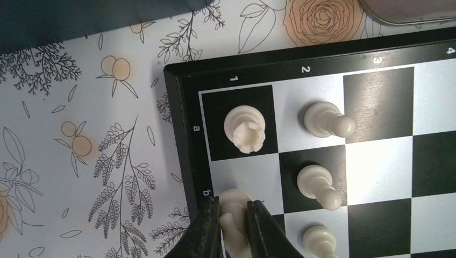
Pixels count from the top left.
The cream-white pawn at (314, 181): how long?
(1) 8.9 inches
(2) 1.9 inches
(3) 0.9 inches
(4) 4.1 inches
3
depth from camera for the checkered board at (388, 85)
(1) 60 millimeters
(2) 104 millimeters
2
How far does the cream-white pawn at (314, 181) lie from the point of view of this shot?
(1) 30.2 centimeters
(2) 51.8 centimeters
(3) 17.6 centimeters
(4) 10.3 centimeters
4
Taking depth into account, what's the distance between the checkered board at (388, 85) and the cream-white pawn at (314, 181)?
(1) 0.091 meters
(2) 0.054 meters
2
